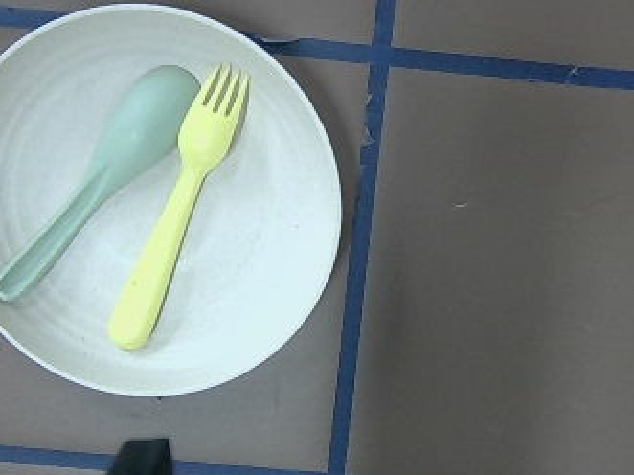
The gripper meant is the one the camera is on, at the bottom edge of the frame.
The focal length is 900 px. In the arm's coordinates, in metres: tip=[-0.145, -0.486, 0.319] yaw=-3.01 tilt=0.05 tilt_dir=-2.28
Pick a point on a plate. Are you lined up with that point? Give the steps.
Plate: pixel (255, 265)
Where the gripper would land: (390, 211)
Error right in the image ≈ -0.071 m
Error up in the image ≈ -0.028 m
Image right, in the arm's axes = (cos(yaw), sin(yaw)) = (cos(-3.01), sin(-3.01)) = (-0.991, -0.131)
Image up, in the arm's axes = (-sin(yaw), cos(yaw)) = (0.131, -0.991)
Move = error right · image right + error up · image up = -0.071 · (-0.991, -0.131) + (-0.028) · (0.131, -0.991) = (0.067, 0.037) m
Target = tip + move = (-0.145, -0.486) + (0.067, 0.037) = (-0.078, -0.449) m
Length of the move = √(0.067² + 0.037²) = 0.077 m
Lined up (within 0.02 m)? 0.077 ≥ 0.02, so no
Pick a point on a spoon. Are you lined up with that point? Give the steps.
Spoon: pixel (140, 131)
Where the gripper would land: (390, 211)
Error right in the image ≈ -0.124 m
Error up in the image ≈ 0.045 m
Image right, in the arm's axes = (cos(yaw), sin(yaw)) = (cos(-3.01), sin(-3.01)) = (-0.991, -0.131)
Image up, in the arm's axes = (-sin(yaw), cos(yaw)) = (0.131, -0.991)
Move = error right · image right + error up · image up = -0.124 · (-0.991, -0.131) + 0.045 · (0.131, -0.991) = (0.129, -0.028) m
Target = tip + move = (-0.145, -0.486) + (0.129, -0.028) = (-0.016, -0.514) m
Length of the move = √(0.129² + (-0.028)²) = 0.132 m
Lined up (within 0.02 m)? 0.132 ≥ 0.02, so no
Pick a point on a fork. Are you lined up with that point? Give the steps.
Fork: pixel (213, 119)
Where the gripper would land: (390, 211)
Error right in the image ≈ -0.087 m
Error up in the image ≈ 0.050 m
Image right, in the arm's axes = (cos(yaw), sin(yaw)) = (cos(-3.01), sin(-3.01)) = (-0.991, -0.131)
Image up, in the arm's axes = (-sin(yaw), cos(yaw)) = (0.131, -0.991)
Move = error right · image right + error up · image up = -0.087 · (-0.991, -0.131) + 0.050 · (0.131, -0.991) = (0.093, -0.038) m
Target = tip + move = (-0.145, -0.486) + (0.093, -0.038) = (-0.052, -0.524) m
Length of the move = √(0.093² + (-0.038)²) = 0.100 m
Lined up (within 0.02 m)? 0.100 ≥ 0.02, so no
